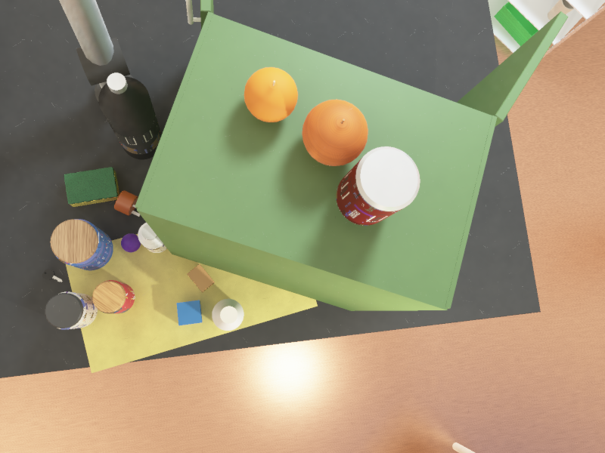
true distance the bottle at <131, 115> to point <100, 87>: 0.270 m
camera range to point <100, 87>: 1.155 m
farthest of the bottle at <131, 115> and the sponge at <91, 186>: the sponge
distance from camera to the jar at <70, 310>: 0.991 m
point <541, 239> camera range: 2.203 m
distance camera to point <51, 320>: 0.983 m
